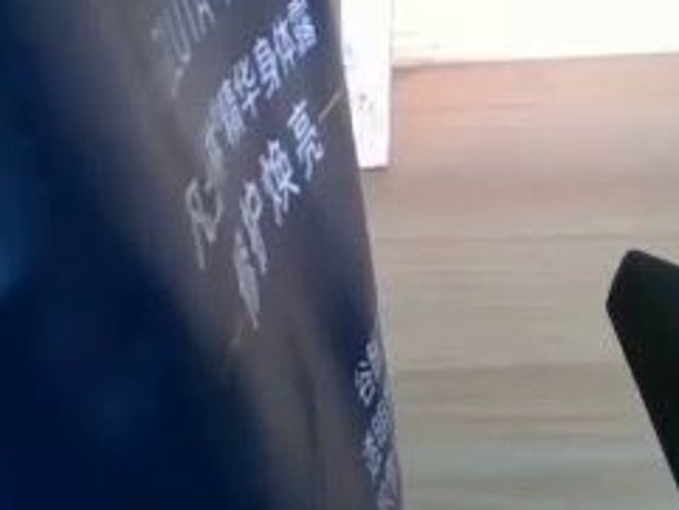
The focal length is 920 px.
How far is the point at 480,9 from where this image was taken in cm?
41.1

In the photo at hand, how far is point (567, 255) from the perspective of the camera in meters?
0.288

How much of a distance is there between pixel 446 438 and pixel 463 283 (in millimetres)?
65

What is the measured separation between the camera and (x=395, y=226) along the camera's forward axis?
0.306 metres

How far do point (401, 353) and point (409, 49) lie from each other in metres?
0.205

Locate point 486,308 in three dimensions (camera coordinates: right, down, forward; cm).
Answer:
(4.0, 1.6, 26.7)

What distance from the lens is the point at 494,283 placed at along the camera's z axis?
277mm

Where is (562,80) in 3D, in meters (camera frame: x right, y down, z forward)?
(0.087, -0.069, 0.394)

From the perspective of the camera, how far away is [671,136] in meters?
0.348

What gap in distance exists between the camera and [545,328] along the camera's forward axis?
0.259 m

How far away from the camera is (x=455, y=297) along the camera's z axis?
273 millimetres

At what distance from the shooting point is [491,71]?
1.320 feet

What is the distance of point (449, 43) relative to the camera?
41.9cm

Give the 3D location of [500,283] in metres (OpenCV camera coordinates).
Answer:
(0.045, 0.009, 0.277)
